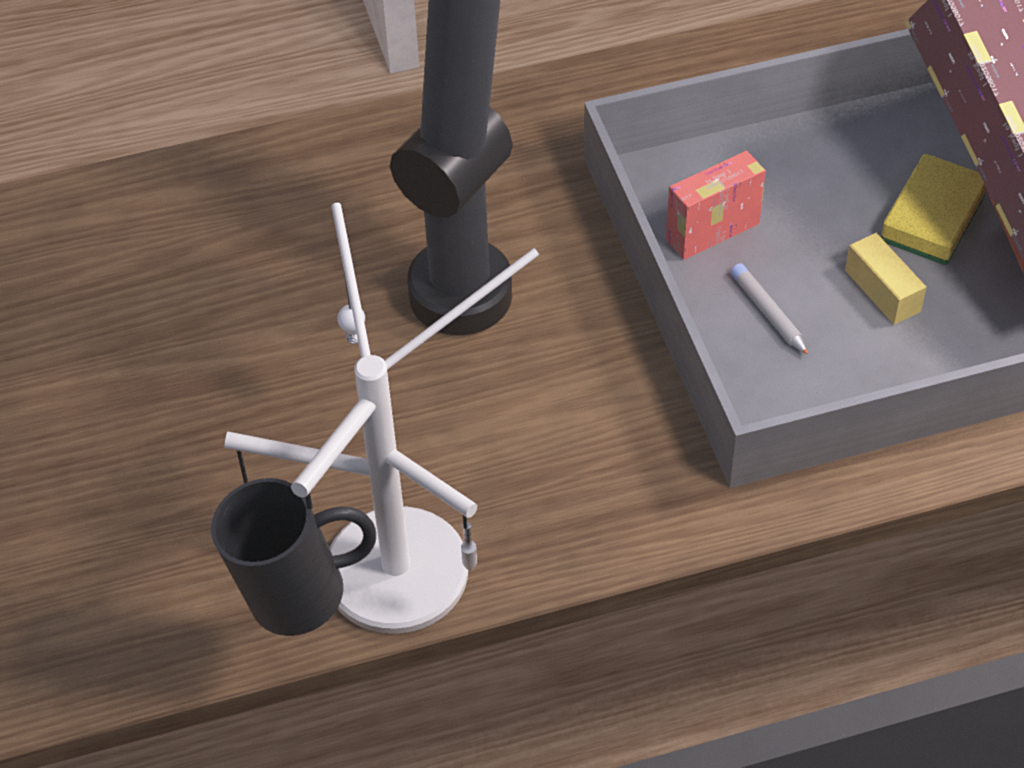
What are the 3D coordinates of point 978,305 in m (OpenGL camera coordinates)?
(0.417, 0.070, -1.746)

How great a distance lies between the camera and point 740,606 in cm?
239.2

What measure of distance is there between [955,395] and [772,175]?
1.074 ft

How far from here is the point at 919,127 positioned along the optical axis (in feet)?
6.17

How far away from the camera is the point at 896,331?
68.09 inches

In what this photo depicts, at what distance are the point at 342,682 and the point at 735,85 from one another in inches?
26.97

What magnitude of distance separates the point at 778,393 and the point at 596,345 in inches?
6.55

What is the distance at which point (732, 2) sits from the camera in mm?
3056

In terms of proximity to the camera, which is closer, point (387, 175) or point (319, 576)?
point (319, 576)

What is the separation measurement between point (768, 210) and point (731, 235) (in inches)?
1.96

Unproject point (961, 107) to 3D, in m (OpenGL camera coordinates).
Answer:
(0.383, 0.236, -1.665)

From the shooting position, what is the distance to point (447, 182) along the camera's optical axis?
5.190ft

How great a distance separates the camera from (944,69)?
65.79 inches

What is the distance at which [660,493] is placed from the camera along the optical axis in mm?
1634

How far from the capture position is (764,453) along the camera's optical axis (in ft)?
5.28

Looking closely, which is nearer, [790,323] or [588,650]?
[790,323]

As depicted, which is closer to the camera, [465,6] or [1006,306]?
[465,6]
